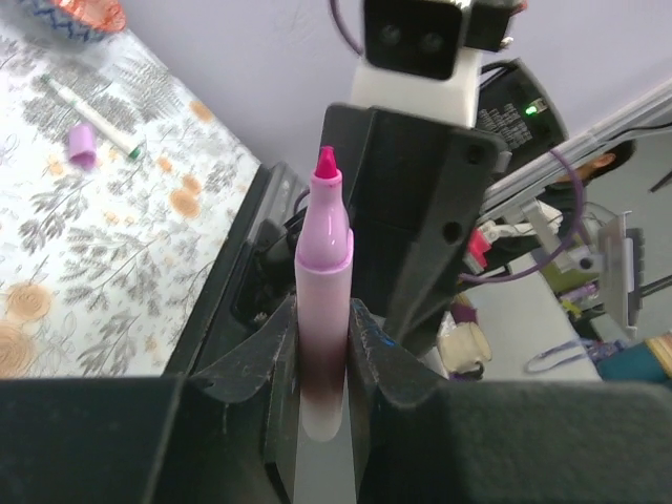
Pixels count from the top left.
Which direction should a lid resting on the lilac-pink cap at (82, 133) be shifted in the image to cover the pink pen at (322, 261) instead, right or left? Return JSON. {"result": "right"}
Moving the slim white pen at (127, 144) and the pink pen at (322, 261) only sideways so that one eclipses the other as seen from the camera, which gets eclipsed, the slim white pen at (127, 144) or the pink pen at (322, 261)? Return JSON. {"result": "the slim white pen"}
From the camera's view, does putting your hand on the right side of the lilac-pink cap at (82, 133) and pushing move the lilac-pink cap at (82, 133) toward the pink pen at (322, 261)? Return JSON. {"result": "no"}
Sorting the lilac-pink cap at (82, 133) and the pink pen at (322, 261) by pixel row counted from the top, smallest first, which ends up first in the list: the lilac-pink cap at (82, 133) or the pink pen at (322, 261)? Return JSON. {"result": "the lilac-pink cap"}
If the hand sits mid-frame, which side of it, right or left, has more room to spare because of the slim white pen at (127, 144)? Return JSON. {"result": "right"}
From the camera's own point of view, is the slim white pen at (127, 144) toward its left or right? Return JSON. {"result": "left"}
